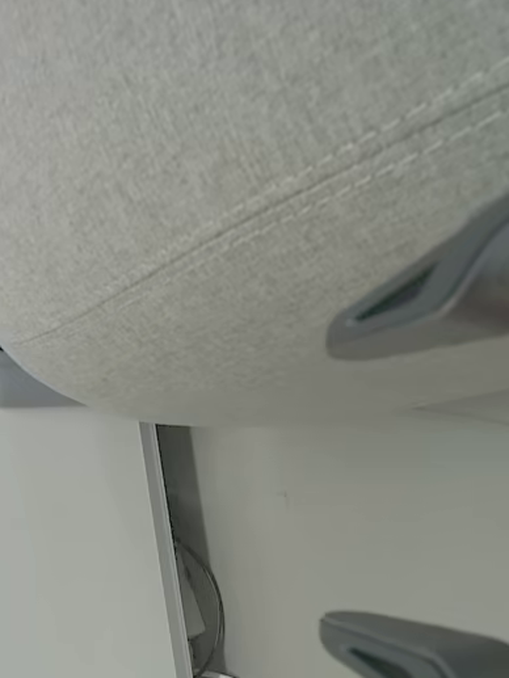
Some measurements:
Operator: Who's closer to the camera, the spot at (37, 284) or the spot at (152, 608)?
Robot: The spot at (37, 284)
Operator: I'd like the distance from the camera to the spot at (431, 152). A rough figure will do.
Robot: 6in
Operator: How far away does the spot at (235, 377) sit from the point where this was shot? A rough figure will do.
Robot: 11in
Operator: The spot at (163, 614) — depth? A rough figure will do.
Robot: 26in
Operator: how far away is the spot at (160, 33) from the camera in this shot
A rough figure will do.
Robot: 7in
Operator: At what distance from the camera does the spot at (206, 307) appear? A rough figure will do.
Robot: 9in
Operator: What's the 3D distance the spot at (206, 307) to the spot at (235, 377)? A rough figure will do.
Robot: 2in
